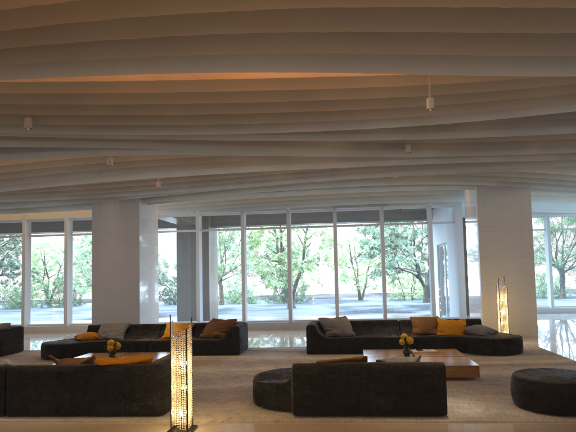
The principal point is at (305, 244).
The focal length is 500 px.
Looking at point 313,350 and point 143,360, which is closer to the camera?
point 143,360

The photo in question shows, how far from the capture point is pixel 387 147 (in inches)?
319

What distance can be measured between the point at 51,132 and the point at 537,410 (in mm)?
6793

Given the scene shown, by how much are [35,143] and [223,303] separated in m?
8.58

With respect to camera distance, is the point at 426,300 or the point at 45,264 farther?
the point at 45,264

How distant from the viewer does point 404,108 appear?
6.49 m

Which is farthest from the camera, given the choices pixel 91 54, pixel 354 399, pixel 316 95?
pixel 316 95

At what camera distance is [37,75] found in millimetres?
4758

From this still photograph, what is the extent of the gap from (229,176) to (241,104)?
167 inches

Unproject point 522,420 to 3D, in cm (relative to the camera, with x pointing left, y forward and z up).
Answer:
(-224, 515, -181)

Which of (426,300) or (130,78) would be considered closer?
(130,78)

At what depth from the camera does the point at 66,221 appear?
50.4 ft

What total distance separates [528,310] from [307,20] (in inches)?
380

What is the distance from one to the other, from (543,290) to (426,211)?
21.5 feet

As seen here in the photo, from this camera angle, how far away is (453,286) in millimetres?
14452

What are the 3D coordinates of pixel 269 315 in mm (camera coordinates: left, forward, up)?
(1060, 14868, -2117)

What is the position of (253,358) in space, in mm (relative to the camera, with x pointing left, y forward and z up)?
(971, 9436, -2153)

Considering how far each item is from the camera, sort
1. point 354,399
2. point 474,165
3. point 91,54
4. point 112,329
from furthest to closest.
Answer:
1. point 112,329
2. point 474,165
3. point 354,399
4. point 91,54

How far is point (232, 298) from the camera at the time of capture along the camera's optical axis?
1499cm

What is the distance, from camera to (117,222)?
1267 centimetres

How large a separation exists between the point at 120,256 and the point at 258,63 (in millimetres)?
9153

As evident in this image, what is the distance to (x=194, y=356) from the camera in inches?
389

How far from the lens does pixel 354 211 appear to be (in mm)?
14834
